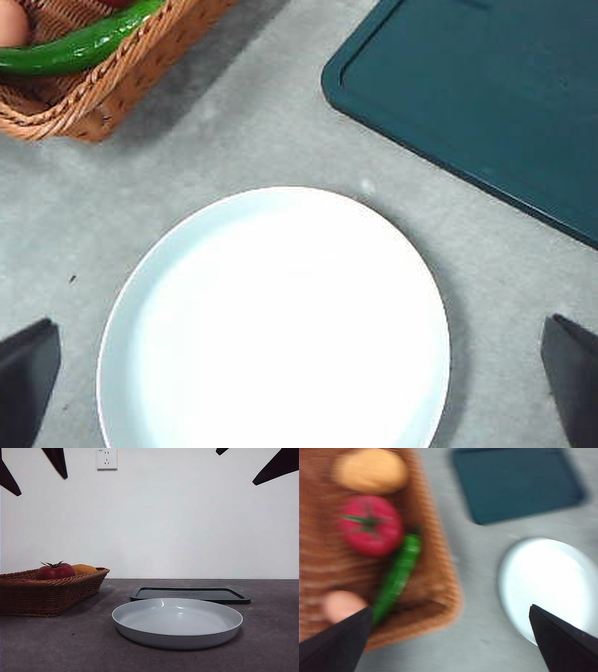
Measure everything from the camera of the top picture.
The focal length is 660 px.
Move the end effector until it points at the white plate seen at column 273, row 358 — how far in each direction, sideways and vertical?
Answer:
15 millimetres left, then 141 millimetres down
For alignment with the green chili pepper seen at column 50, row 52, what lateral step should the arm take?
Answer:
171 millimetres left
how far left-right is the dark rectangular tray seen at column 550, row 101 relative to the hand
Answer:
146 millimetres right
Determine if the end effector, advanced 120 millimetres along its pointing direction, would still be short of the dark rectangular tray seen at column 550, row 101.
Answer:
Yes
